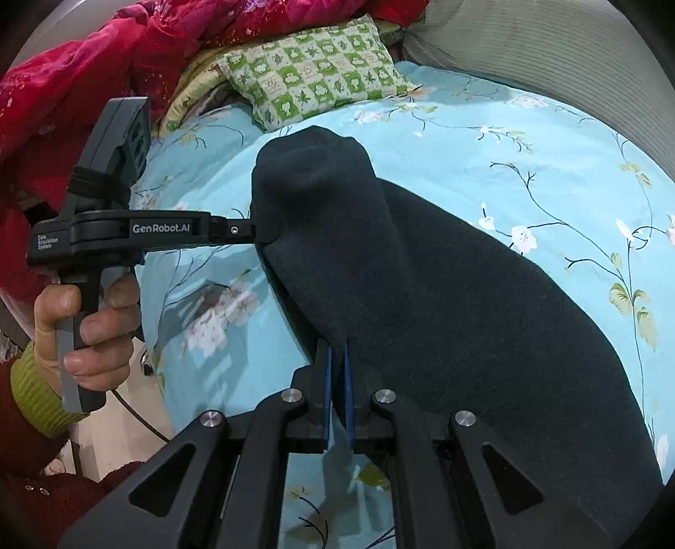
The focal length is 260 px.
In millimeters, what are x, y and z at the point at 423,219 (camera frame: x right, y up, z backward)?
(60, 40, -166)

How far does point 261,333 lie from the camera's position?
0.165 meters

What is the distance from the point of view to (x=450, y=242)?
0.500ft

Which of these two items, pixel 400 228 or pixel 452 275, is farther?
pixel 400 228

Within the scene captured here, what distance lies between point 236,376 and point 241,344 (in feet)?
0.074

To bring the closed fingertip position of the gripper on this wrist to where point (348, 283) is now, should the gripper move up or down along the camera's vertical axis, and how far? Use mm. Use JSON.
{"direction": "up", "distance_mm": 34}

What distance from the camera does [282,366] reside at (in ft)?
0.484

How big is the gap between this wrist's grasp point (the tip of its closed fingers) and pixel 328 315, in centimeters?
2.2

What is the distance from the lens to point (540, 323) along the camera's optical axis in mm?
110

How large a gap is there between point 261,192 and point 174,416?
18.6 centimetres

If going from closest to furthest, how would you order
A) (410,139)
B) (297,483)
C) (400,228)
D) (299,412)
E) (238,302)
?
(299,412) → (297,483) → (400,228) → (238,302) → (410,139)

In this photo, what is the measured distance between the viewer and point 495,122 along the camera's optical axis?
0.930 ft

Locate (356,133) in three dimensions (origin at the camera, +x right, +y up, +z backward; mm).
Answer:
(31, 204, -325)

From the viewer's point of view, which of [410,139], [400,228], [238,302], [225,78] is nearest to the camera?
[400,228]

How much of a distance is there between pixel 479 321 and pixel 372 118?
0.355 metres

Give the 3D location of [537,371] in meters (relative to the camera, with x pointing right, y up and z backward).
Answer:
(0.107, -0.049, -0.099)

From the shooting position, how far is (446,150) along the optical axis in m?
0.260

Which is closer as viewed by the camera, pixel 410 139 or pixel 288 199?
pixel 288 199

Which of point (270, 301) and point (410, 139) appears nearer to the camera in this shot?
point (270, 301)

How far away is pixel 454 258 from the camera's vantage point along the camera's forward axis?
0.480 ft

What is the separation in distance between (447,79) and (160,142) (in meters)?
0.595

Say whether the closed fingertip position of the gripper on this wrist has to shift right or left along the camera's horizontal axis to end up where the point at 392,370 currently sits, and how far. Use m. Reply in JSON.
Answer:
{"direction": "right", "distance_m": 0.028}

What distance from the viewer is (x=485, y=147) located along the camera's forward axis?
0.826ft

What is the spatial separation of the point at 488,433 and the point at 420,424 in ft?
0.072

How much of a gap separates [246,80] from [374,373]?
49.0cm

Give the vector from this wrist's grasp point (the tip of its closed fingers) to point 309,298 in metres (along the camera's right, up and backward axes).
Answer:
(-0.016, 0.025, -0.024)

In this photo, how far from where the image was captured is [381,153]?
27.8 cm
